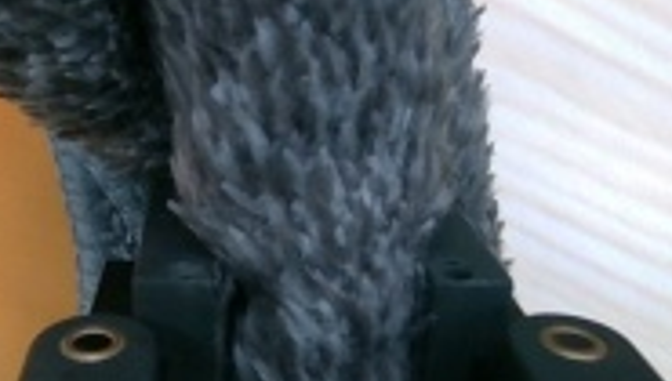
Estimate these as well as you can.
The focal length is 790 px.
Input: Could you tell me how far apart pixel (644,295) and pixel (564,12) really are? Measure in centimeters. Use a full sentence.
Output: A string stretched from pixel (644,295) to pixel (564,12) would measure 8.1 centimeters.
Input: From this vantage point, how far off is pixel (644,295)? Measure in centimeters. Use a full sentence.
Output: Pixel (644,295) appears at a camera distance of 21.5 centimeters.
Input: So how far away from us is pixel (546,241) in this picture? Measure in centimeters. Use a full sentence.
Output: Pixel (546,241) has a depth from the camera of 21.3 centimeters.
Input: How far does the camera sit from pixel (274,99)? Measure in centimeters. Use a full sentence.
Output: From the lens, pixel (274,99) is about 7.2 centimeters away.
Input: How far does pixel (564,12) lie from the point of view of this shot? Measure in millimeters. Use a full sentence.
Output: The distance from the camera to pixel (564,12) is 235 millimeters.
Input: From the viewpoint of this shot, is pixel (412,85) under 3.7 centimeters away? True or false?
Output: False.
